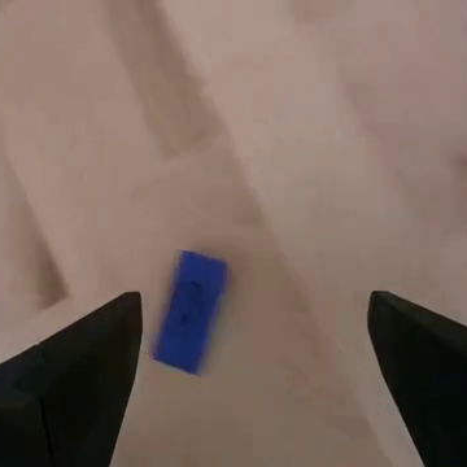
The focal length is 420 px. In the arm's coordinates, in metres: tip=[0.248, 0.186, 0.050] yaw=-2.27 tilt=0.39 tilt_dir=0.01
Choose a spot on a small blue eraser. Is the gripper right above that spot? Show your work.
Small blue eraser: at (190, 311)
Going straight down, the gripper lands at: (279, 272)
Offset right in the picture ≈ -0.035 m
Offset up in the picture ≈ -0.016 m
Picture right, in the arm's axes = (cos(yaw), sin(yaw)) = (cos(-2.27), sin(-2.27)) = (-0.644, -0.765)
Picture up, in the arm's axes = (-sin(yaw), cos(yaw)) = (0.765, -0.644)
Move = offset right × picture right + offset up × picture up = -0.035 × (-0.644, -0.765) + (-0.016) × (0.765, -0.644) = (0.010, 0.037) m
New position = tip + move = (0.248, 0.186) + (0.010, 0.037) = (0.258, 0.223) m
Distance to move = √(0.010² + 0.037²) = 0.038 m
Lined up (within 0.02 m)? 0.038 ≥ 0.02, so no
